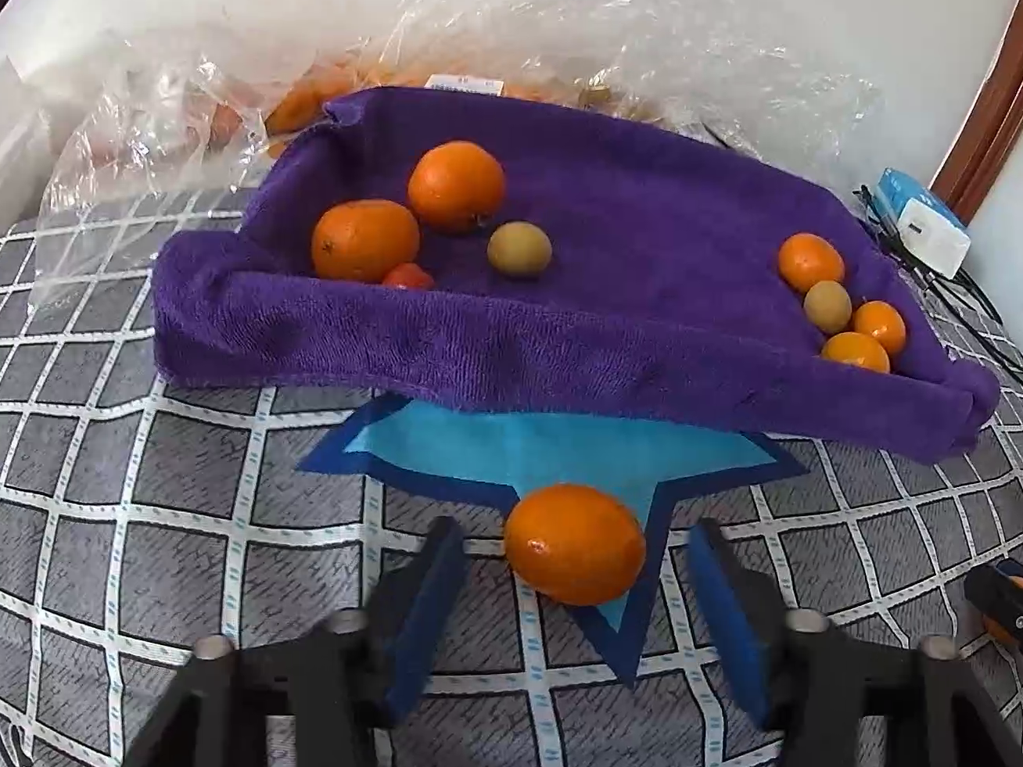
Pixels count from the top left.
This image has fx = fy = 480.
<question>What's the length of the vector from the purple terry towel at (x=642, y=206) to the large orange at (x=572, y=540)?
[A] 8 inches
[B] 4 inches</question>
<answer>A</answer>
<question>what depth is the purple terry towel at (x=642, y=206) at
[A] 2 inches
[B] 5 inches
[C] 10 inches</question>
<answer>C</answer>
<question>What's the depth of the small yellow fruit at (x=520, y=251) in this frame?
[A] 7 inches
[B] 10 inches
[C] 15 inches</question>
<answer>A</answer>
